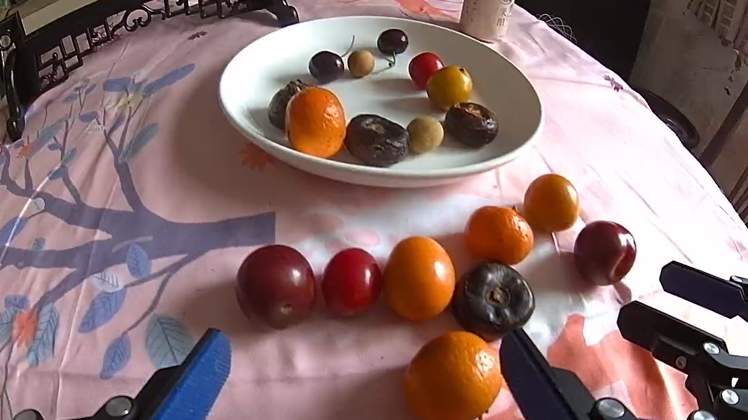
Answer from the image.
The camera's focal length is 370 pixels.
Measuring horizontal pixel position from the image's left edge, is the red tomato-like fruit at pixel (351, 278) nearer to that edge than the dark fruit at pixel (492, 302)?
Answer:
Yes
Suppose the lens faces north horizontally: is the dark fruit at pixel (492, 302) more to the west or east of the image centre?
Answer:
East
